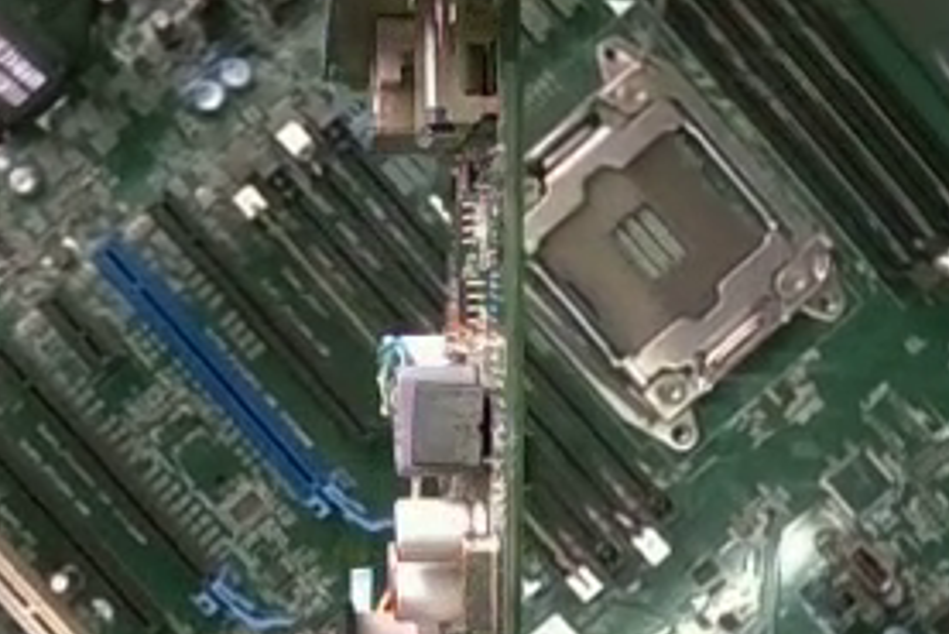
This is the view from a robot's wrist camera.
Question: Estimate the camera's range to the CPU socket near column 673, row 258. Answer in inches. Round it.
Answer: 15 inches

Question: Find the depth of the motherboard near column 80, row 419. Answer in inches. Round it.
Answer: 15 inches

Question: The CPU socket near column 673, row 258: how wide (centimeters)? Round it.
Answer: 8 centimeters

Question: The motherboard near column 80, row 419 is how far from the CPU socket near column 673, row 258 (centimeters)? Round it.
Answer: 17 centimeters

